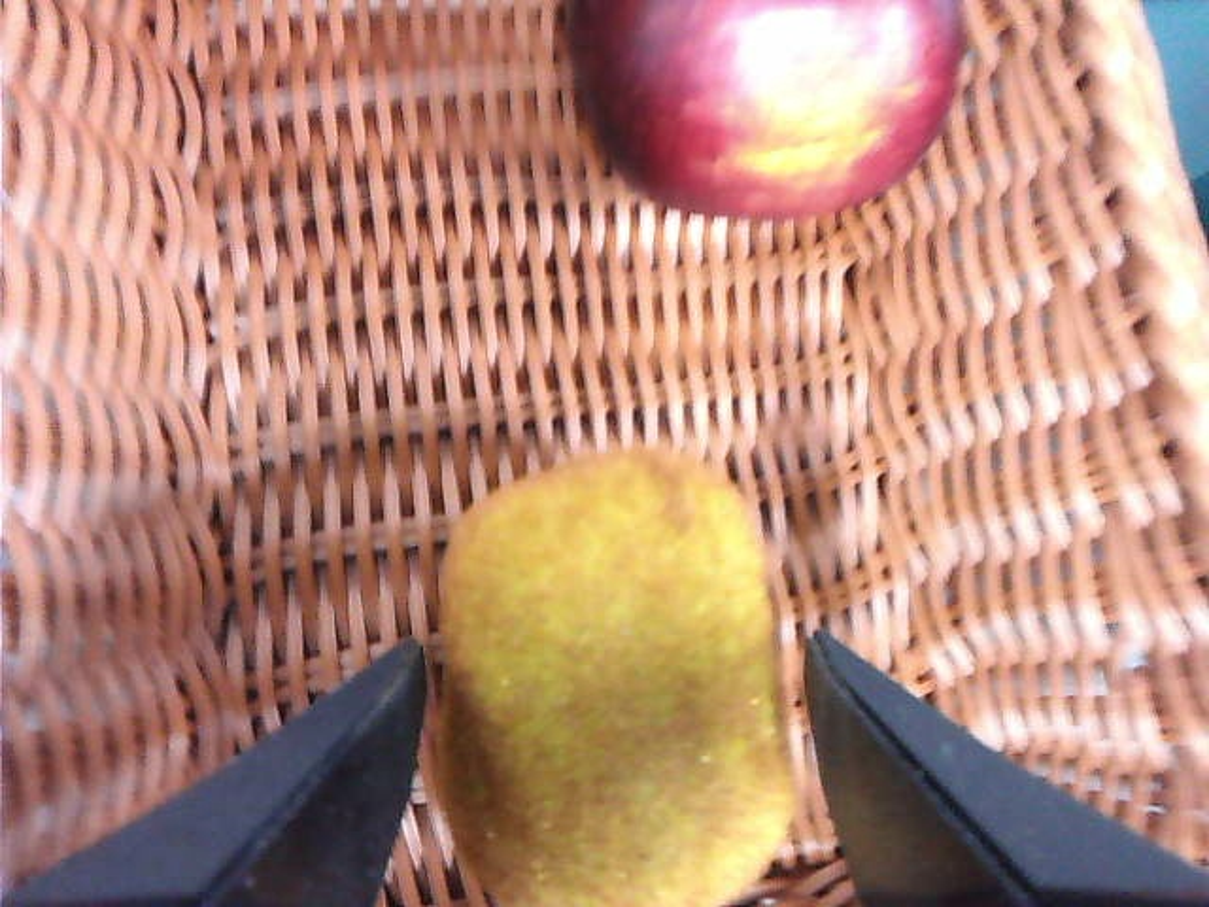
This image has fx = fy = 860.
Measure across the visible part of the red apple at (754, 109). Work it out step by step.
Real size ≈ 6.3 cm
Endpoints: (582, 109), (947, 109)
Size in the image = 947 - 582 = 365 px
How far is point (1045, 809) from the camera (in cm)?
7.7
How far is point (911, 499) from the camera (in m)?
0.175
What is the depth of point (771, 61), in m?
0.129
